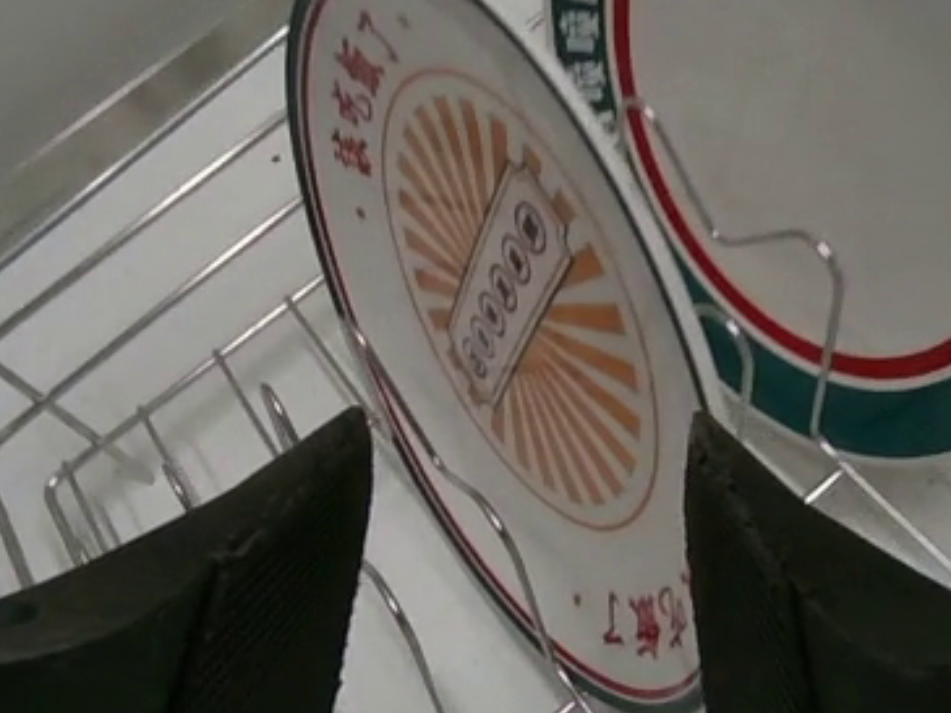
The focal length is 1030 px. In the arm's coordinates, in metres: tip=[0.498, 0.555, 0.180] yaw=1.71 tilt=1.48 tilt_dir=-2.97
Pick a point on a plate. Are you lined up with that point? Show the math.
Plate: pixel (495, 257)
Where the gripper would land if lowered straight down: (650, 623)
Gap right in the picture ≈ -0.023 m
Gap up in the picture ≈ 0.069 m
Picture right, in the arm's axes = (cos(yaw), sin(yaw)) = (cos(1.71), sin(1.71)) = (-0.139, 0.990)
Picture up, in the arm's axes = (-sin(yaw), cos(yaw)) = (-0.990, -0.139)
Move = gap right * picture right + gap up * picture up = -0.023 * (-0.139, 0.990) + 0.069 * (-0.990, -0.139) = (-0.065, -0.032) m
Target = tip + move = (0.498, 0.555) + (-0.065, -0.032) = (0.433, 0.523) m
Distance to move = sqrt((-0.065)^2 + (-0.032)^2) = 0.072 m
Lined up (within 0.02 m)? 0.072 >= 0.02, so no
